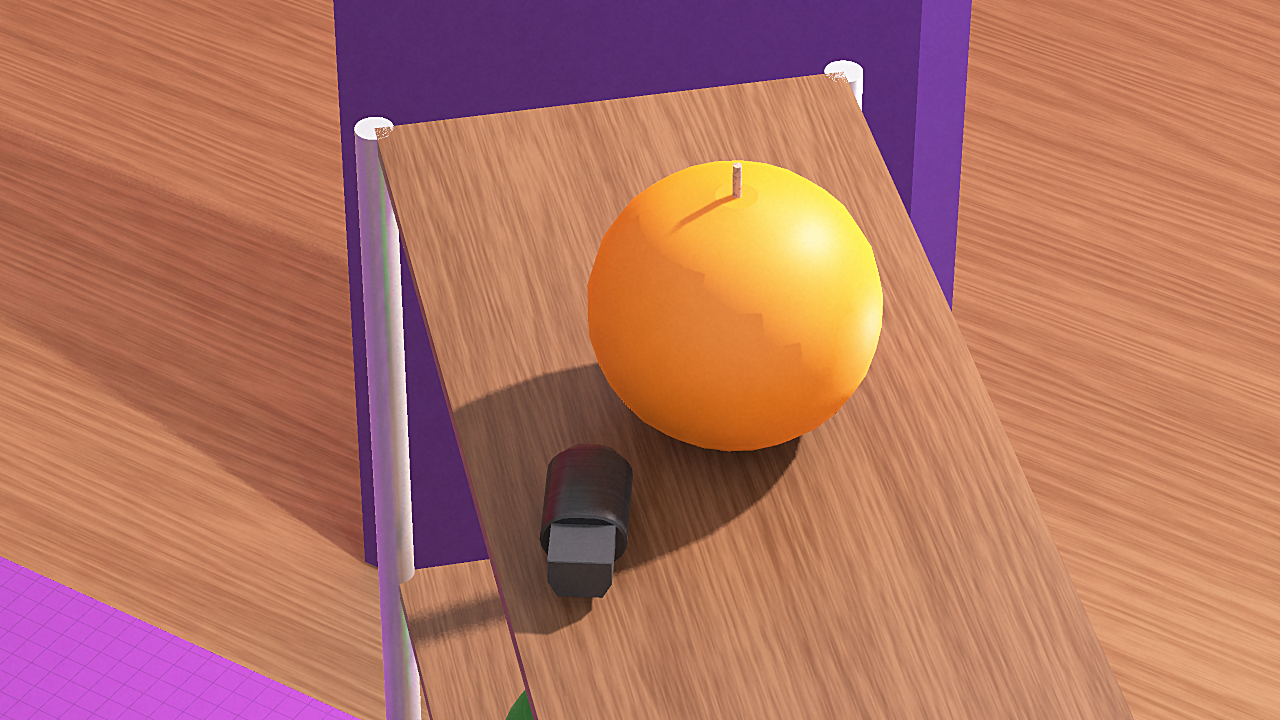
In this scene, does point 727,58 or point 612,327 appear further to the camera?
point 727,58

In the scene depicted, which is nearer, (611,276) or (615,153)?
(611,276)

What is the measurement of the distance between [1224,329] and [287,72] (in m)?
0.971

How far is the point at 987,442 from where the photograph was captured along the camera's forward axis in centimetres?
109.7

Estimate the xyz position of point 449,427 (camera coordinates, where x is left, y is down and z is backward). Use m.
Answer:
(0.153, 0.054, -3.150)

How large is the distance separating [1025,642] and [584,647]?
0.381 feet

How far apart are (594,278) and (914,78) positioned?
1626 mm

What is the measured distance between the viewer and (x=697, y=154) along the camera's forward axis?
1205 millimetres

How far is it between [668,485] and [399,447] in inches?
8.85

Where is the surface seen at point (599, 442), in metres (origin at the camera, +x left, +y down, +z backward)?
(0.011, 0.023, -1.097)

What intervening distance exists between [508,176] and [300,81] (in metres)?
2.698

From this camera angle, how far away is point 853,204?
118.5cm

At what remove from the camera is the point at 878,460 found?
1091mm

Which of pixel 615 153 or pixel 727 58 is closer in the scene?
pixel 615 153

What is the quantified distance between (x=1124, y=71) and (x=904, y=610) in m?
2.892

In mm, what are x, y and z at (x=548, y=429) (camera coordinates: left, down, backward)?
(26, 20, -1101)

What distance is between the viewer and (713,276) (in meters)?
1.045

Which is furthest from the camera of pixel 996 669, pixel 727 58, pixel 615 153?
pixel 727 58

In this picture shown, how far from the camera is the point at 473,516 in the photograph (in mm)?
3194

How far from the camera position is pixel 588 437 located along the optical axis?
1.099 m

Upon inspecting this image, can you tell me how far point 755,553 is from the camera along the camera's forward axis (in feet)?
3.479

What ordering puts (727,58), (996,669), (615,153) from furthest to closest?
1. (727,58)
2. (615,153)
3. (996,669)

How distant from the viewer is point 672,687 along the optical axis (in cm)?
101.9
